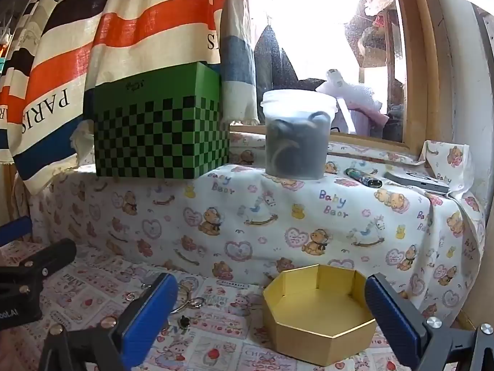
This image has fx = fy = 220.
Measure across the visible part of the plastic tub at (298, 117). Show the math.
Real size ≈ 7.4 cm
Edges: (266, 134), (329, 134)
Apparent size = 329 − 266 = 63 px
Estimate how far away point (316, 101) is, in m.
0.220
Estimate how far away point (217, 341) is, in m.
0.182
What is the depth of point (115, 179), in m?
0.259
